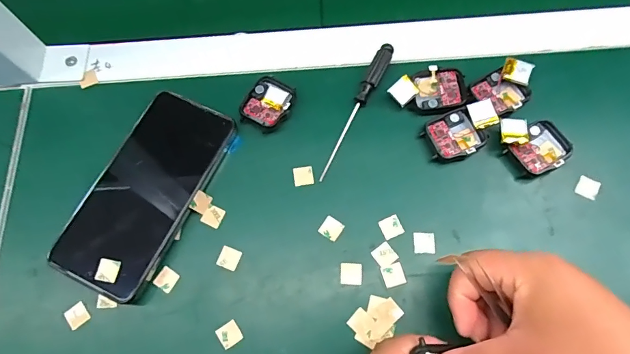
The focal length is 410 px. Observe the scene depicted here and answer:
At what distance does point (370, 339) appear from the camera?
0.962ft

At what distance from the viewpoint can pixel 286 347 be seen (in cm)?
29.3

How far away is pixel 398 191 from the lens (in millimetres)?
327

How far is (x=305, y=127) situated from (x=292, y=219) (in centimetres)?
7.8

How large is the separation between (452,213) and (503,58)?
0.455 ft

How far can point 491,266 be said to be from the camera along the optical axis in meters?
0.248

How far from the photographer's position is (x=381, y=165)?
332mm

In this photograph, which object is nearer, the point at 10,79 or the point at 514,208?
the point at 514,208

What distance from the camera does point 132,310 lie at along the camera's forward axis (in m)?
0.307

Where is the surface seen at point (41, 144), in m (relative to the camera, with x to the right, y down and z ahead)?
(-0.229, -0.027, 0.347)

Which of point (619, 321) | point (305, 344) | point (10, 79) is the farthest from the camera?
point (10, 79)

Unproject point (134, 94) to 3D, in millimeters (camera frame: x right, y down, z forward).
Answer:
(-160, -73, 368)

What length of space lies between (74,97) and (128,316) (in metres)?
0.196

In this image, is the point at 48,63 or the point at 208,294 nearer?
the point at 208,294

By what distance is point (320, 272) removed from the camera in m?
0.310

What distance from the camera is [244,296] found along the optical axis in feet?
1.010

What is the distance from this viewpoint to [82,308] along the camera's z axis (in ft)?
1.023

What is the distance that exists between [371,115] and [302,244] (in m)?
0.120

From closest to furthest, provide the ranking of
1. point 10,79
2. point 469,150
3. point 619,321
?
1. point 619,321
2. point 469,150
3. point 10,79

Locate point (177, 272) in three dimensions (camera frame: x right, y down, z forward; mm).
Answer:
(-105, 73, 316)

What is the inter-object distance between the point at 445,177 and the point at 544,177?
0.252ft

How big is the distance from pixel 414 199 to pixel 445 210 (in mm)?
25
